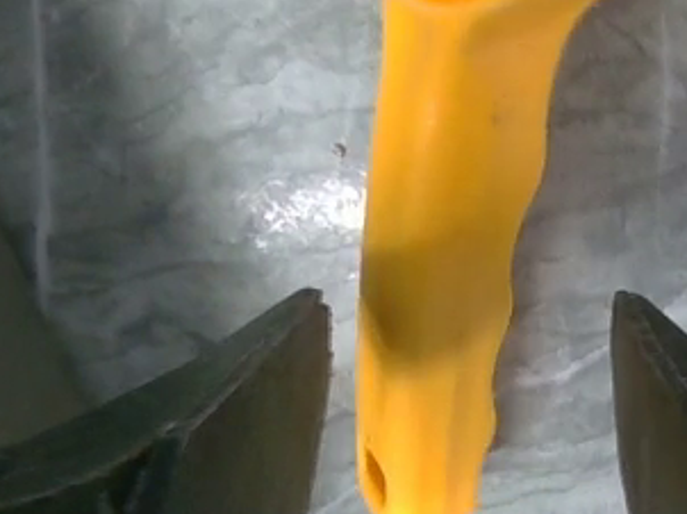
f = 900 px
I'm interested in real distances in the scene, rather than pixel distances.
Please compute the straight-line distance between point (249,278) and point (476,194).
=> 7 centimeters.
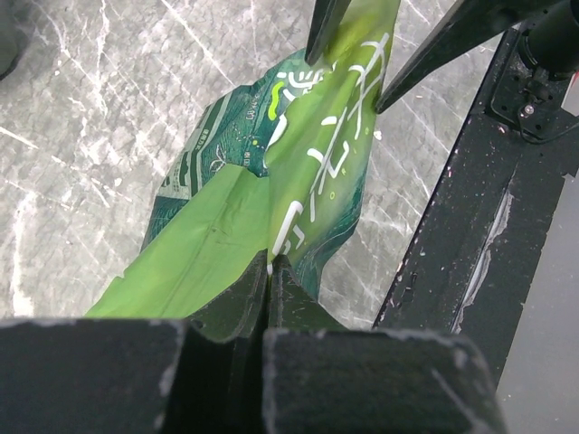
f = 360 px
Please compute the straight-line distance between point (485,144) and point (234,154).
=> 28 centimeters.
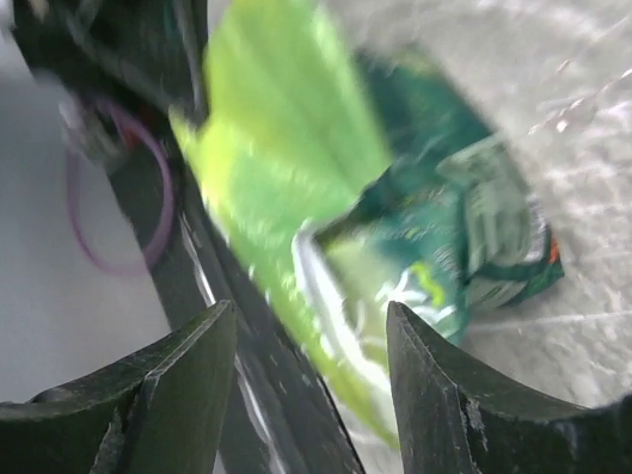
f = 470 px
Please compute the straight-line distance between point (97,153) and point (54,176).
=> 7 centimeters.
